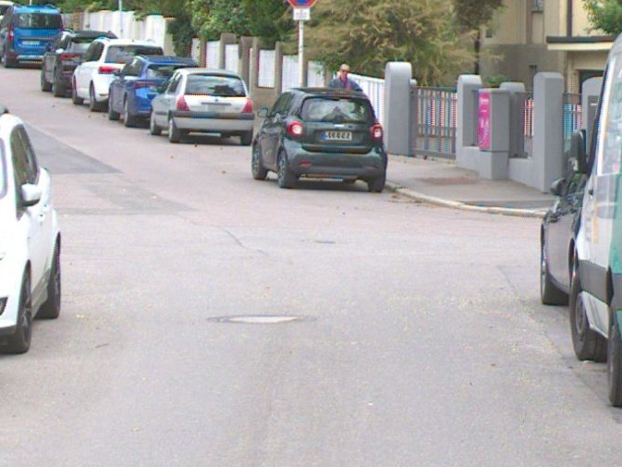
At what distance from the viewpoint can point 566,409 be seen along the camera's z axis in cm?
1851

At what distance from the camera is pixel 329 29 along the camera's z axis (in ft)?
226

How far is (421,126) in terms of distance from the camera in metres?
58.8

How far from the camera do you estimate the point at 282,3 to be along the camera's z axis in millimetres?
71037

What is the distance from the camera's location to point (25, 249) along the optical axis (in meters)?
21.8

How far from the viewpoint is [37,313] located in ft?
72.0

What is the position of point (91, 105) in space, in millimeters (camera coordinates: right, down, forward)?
(-4991, -2892, 72565)

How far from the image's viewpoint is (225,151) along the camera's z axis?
56.9 meters

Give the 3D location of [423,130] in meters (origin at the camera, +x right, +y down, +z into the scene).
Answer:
(2.09, -1.88, 58.76)

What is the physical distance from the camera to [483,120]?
55.6 metres

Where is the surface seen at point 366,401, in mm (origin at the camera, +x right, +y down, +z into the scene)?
(326, 977, 18517)

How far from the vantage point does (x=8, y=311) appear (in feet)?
66.6
